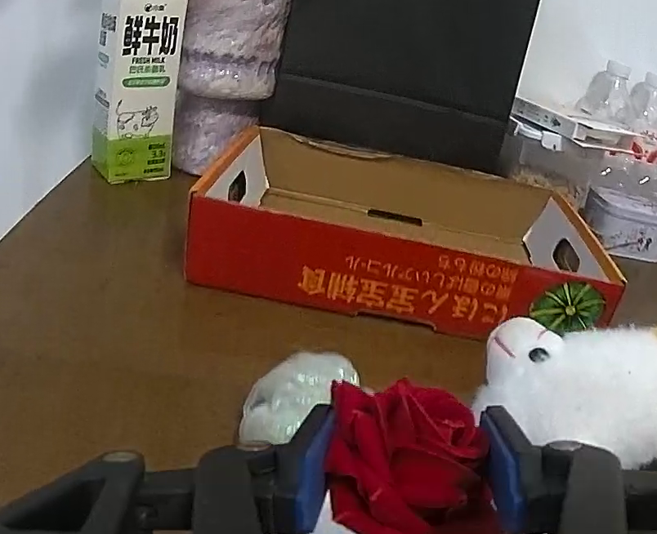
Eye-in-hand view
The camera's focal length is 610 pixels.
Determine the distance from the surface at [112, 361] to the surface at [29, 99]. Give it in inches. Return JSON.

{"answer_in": 21.3}

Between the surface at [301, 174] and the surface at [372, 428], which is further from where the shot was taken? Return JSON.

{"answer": "surface at [301, 174]"}

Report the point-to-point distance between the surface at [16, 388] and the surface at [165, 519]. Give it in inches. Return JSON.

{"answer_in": 10.6}

